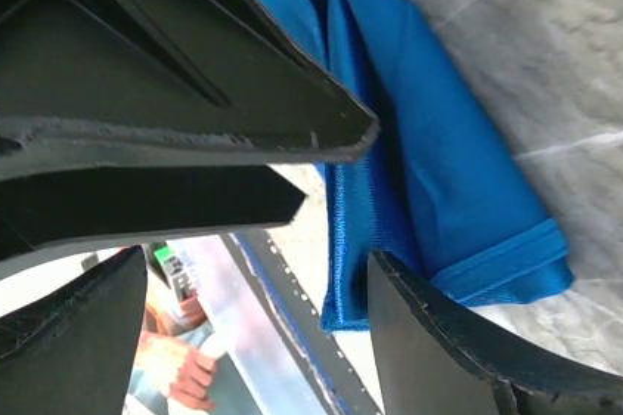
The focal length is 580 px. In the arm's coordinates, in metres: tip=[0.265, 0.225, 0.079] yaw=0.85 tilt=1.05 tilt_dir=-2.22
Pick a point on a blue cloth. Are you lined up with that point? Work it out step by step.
Blue cloth: at (455, 210)
Going straight down, the gripper lands at: (347, 216)
Error right in the picture: about 0.019 m
Error up in the picture: about 0.012 m
Picture right, in the arm's axes = (cos(yaw), sin(yaw)) = (cos(0.85), sin(0.85)) = (0.660, 0.751)
Picture up, in the arm's axes = (-sin(yaw), cos(yaw)) = (-0.751, 0.660)
Move = error right * picture right + error up * picture up = 0.019 * (0.660, 0.751) + 0.012 * (-0.751, 0.660) = (0.004, 0.022) m
New position = tip + move = (0.265, 0.225) + (0.004, 0.022) = (0.269, 0.247) m
Length of the move = sqrt(0.004^2 + 0.022^2) = 0.022 m
Lined up (within 0.02 m)? 0.022 >= 0.02, so no
